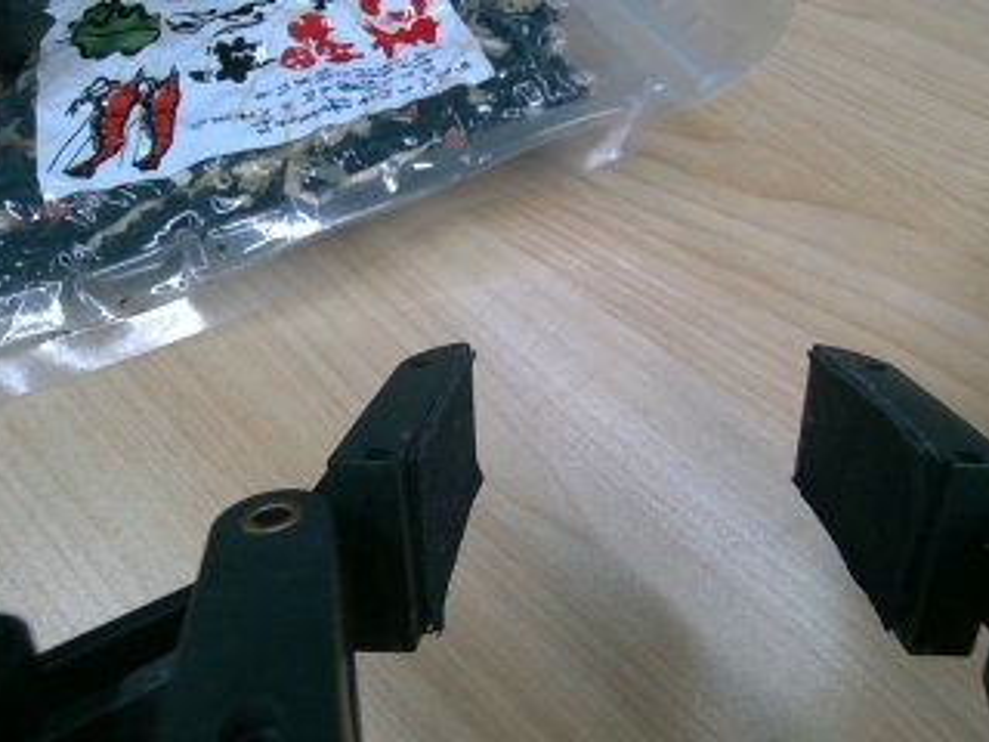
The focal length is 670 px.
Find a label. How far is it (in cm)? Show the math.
Pixel: (183, 81)
Endpoints: (38, 98), (415, 98)
Apparent span = 415 − 38 = 377 px
Actual span ≈ 10.0 cm
Distance from the camera = focal length × actual span ÷ apparent span = 670 × 10.0 ÷ 377 = 17.8 cm
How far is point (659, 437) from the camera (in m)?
0.155
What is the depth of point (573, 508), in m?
0.145
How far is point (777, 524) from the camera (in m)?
0.146
